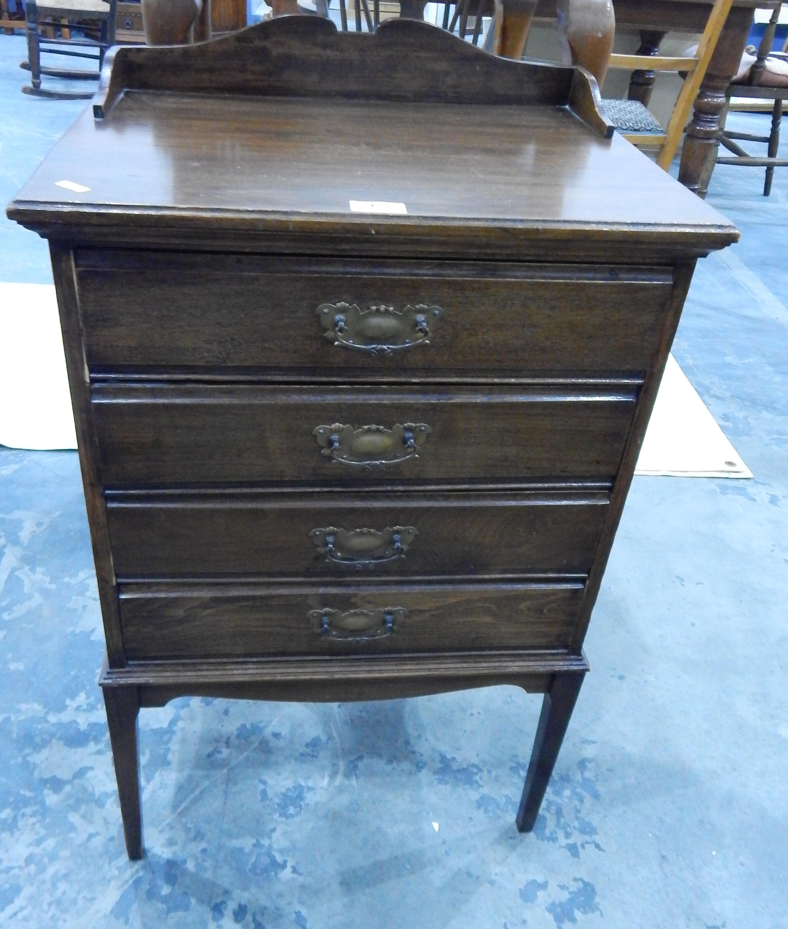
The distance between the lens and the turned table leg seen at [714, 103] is 9 ft.
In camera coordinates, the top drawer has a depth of 4 ft.
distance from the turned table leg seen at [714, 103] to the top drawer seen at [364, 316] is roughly 7 ft
